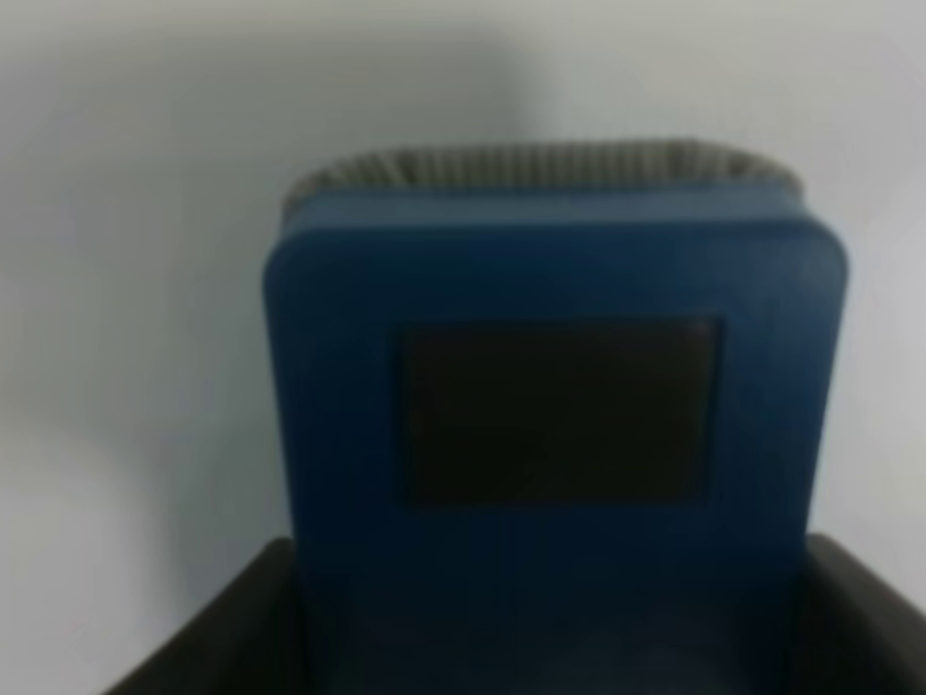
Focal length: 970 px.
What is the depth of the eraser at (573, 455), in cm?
9.5
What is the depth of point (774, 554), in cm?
10.0
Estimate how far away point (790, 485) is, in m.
0.10
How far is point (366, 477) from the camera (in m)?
0.10
